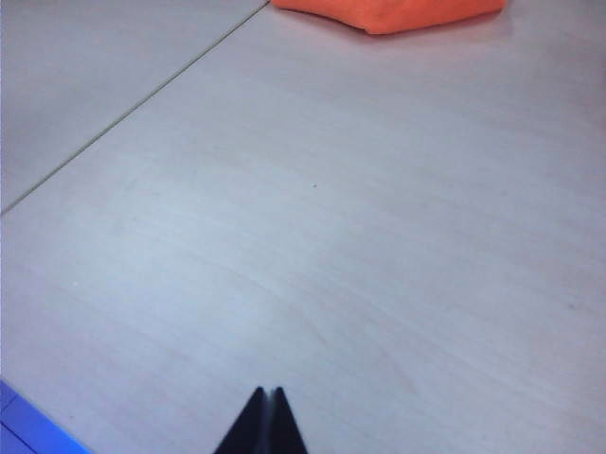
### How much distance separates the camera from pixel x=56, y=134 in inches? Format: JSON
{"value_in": 12.4}

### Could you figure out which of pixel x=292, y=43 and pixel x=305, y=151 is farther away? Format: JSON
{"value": "pixel x=292, y=43"}

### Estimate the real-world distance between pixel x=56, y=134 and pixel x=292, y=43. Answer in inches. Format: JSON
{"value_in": 8.0}

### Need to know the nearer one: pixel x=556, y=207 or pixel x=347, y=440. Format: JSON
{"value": "pixel x=347, y=440"}

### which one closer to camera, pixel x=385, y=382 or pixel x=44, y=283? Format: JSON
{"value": "pixel x=385, y=382"}

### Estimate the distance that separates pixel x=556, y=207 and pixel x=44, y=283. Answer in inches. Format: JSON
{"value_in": 11.8}

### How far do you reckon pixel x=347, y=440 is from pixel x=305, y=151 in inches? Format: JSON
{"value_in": 7.2}

